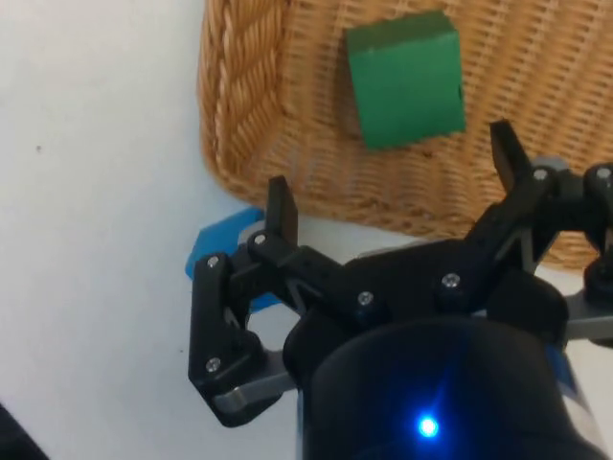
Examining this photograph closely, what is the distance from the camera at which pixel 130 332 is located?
1.481 feet

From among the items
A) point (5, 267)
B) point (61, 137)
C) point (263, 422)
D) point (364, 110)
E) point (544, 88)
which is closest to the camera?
point (364, 110)

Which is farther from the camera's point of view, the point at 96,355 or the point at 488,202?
the point at 96,355

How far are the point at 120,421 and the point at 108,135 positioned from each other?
10.37 inches

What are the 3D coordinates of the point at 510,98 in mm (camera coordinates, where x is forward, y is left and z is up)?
(330, -114, 80)

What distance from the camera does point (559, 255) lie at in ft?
1.089

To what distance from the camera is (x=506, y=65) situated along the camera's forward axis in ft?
1.052

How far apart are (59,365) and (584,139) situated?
415mm

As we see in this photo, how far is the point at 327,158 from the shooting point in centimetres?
34.1

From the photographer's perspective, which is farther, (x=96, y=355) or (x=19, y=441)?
(x=19, y=441)

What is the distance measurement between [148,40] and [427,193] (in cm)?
18.1

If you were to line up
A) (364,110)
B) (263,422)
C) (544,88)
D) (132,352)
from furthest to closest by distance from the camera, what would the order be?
(263,422), (132,352), (544,88), (364,110)

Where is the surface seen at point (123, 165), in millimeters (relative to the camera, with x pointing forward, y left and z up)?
(377, 119, 48)

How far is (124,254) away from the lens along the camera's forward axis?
41.3 centimetres

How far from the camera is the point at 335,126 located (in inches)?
13.58

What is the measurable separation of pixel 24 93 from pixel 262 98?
149 millimetres

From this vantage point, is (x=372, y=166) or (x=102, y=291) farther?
(x=102, y=291)

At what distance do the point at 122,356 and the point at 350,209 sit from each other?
0.251m

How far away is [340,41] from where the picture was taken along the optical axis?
1.042 ft

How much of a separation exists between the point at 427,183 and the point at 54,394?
358mm

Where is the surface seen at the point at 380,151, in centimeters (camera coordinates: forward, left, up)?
(34.6, -4.3, 5.3)

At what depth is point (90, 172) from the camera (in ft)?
1.250

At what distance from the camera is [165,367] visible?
0.470 meters
